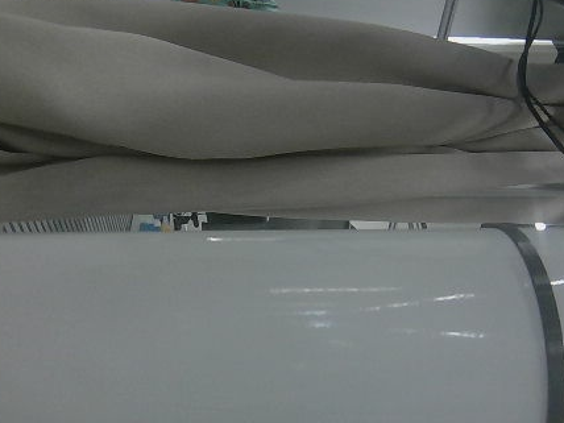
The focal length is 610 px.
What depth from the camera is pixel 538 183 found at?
0.65 metres

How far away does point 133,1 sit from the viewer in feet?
2.10

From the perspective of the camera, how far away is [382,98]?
0.64 meters

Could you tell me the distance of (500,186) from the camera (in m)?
0.64

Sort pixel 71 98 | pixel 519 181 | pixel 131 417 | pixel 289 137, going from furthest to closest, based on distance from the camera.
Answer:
pixel 519 181
pixel 289 137
pixel 71 98
pixel 131 417

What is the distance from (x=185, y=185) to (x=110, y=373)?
384 mm

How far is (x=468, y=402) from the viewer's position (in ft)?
0.79

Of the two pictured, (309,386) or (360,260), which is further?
(360,260)

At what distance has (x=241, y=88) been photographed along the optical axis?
0.59 m

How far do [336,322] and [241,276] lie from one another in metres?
0.04

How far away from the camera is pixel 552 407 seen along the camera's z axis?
239 millimetres

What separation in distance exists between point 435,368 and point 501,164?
470 mm

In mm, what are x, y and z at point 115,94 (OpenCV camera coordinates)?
(-152, -107, 563)

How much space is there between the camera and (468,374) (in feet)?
0.78

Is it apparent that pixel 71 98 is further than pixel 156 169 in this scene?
No

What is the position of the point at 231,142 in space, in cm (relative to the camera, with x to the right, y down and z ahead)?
(-4.9, -6.7, 59.5)

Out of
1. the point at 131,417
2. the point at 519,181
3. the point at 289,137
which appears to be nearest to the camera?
the point at 131,417

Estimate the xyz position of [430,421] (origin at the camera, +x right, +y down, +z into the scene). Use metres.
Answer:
(0.060, 0.084, 0.241)

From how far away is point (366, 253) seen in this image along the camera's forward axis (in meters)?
0.27

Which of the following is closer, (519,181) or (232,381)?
(232,381)

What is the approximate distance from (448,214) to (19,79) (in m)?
0.45

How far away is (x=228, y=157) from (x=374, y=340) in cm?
39.1

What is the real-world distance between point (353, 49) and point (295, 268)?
45.2cm
